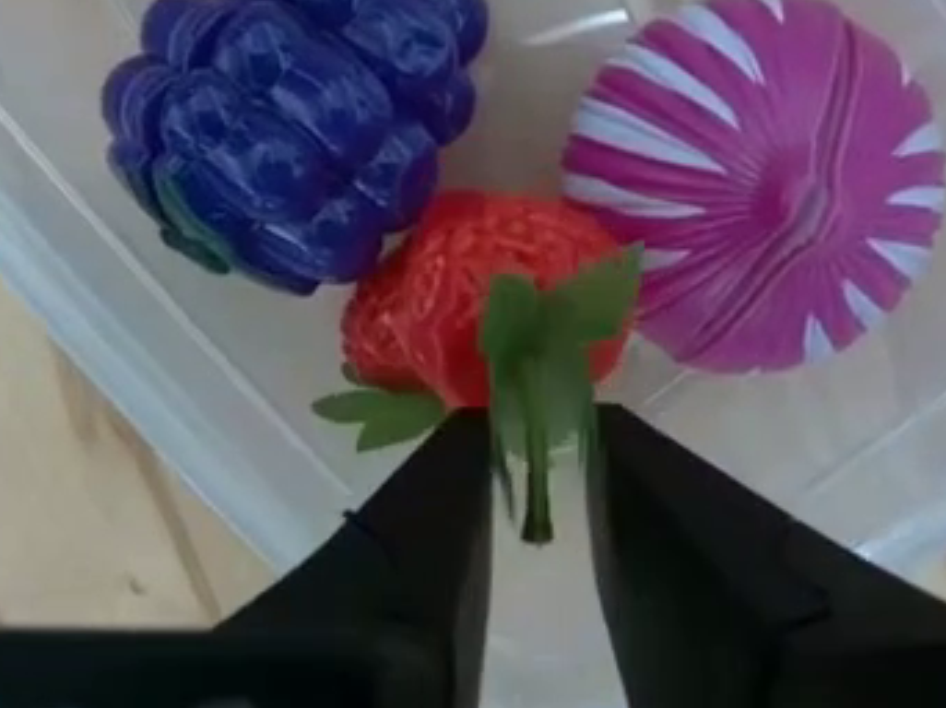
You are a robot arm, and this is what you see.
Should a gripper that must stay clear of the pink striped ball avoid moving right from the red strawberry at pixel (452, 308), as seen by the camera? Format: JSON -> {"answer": "yes"}
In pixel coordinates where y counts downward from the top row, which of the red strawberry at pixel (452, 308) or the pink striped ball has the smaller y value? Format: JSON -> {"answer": "the pink striped ball"}
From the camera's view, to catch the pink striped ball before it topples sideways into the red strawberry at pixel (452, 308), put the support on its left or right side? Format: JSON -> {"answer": "left"}
